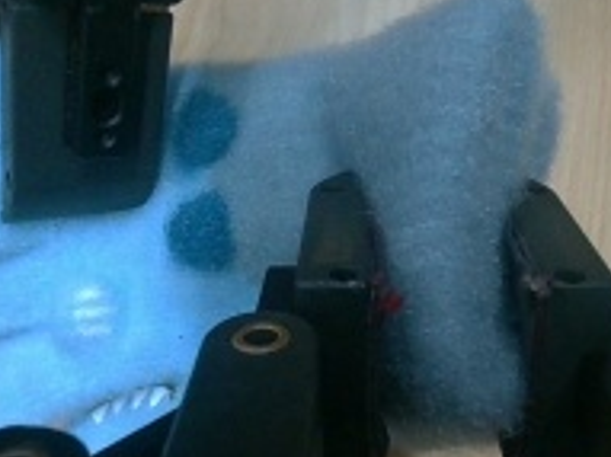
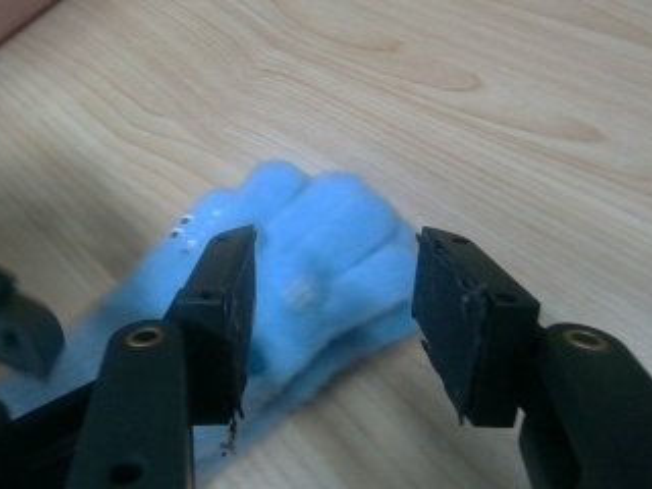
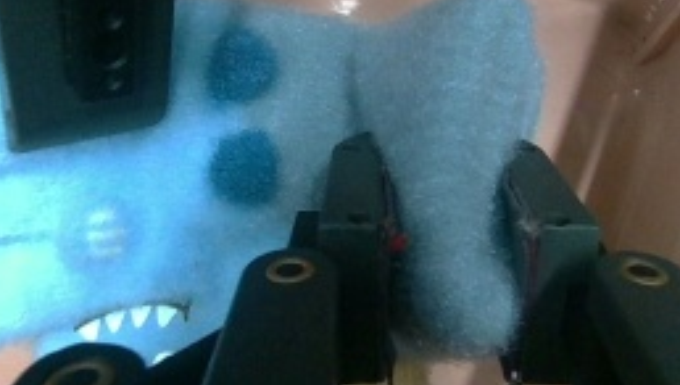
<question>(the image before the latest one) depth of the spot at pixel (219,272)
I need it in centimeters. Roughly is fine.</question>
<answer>8cm.</answer>
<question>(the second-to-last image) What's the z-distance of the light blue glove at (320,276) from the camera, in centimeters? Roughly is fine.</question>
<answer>14cm.</answer>
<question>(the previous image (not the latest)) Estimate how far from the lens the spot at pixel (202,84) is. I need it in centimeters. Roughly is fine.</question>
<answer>21cm.</answer>
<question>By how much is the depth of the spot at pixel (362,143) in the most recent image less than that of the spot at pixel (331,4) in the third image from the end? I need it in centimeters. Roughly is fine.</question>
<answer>18cm.</answer>
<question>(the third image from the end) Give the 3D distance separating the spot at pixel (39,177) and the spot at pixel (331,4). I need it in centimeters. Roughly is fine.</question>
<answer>19cm.</answer>
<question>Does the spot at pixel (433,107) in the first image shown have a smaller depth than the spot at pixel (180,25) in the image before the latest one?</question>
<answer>Yes.</answer>
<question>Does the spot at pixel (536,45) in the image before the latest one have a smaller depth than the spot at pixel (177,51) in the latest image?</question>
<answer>No.</answer>
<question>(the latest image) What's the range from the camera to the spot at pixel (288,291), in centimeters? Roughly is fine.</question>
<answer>7cm.</answer>
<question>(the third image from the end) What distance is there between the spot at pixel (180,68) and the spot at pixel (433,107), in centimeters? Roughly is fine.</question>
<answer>5cm.</answer>
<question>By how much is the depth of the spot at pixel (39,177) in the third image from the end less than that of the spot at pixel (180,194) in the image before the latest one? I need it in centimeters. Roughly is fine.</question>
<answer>7cm.</answer>
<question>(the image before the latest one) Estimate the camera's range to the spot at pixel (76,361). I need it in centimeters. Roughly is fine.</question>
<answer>11cm.</answer>
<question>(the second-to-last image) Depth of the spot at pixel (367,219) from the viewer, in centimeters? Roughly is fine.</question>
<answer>15cm.</answer>
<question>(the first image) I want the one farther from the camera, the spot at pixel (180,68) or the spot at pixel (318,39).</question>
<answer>The spot at pixel (318,39).</answer>
